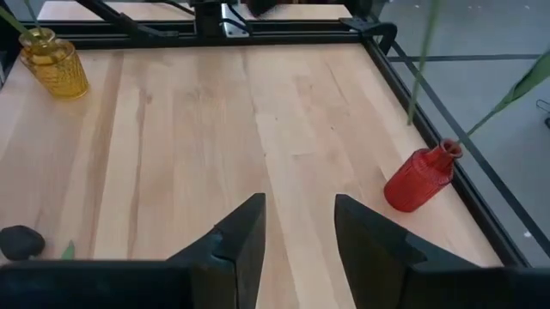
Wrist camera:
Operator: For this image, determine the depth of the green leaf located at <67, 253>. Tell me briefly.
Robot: About 33.3cm.
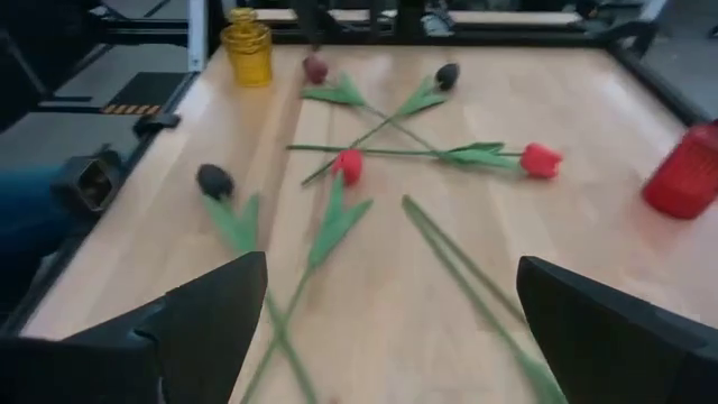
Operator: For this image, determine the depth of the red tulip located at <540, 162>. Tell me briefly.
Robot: About 41.4cm.
